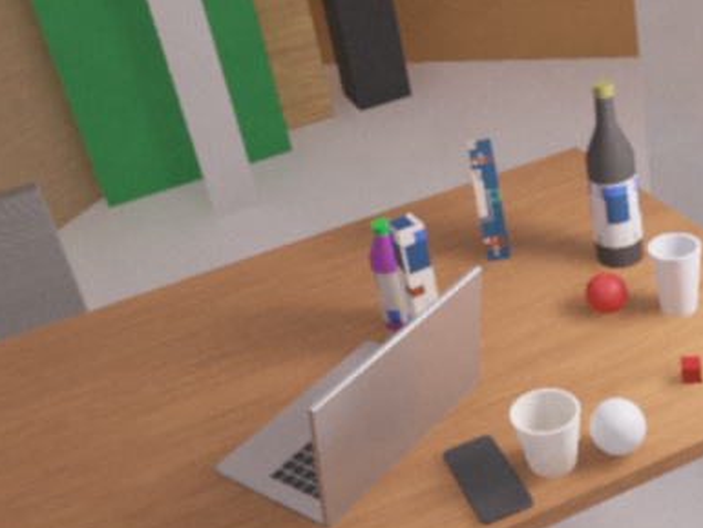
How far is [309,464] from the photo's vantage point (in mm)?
1311

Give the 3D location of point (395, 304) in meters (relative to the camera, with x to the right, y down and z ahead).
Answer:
(0.067, 0.061, 1.527)

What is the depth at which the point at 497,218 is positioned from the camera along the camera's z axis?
1.628 m

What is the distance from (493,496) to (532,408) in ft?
0.388

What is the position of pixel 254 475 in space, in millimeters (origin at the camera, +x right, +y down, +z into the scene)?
(-123, 272, 1320)

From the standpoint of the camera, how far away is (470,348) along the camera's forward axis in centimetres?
133.5

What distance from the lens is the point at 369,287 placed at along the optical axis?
66.36 inches

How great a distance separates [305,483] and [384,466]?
10.1cm

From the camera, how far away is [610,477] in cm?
118.0

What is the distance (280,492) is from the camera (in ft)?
4.202

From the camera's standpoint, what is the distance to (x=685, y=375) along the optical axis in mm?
1283

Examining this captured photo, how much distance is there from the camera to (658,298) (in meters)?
1.470

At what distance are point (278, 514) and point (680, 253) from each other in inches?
26.52

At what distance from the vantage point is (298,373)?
151.7 cm

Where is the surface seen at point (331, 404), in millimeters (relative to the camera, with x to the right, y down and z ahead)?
(-21, 155, 1121)
